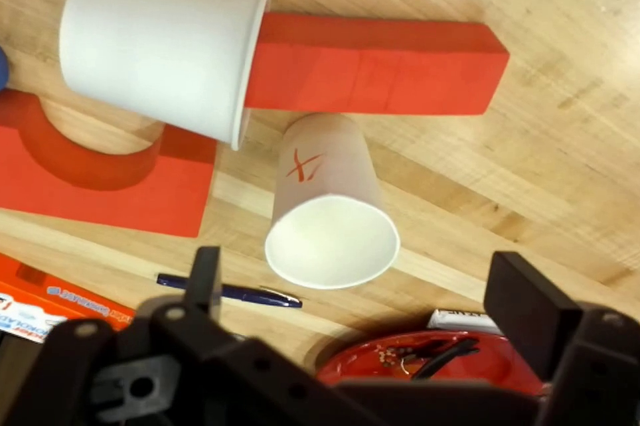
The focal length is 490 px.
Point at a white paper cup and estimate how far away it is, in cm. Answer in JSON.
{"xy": [332, 238], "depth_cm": 27.5}
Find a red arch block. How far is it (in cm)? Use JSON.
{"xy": [141, 190], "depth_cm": 31.6}
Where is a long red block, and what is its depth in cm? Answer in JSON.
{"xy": [335, 64], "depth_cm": 23.6}
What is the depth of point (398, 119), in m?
0.316
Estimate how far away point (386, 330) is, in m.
0.521
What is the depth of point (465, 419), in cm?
8.6
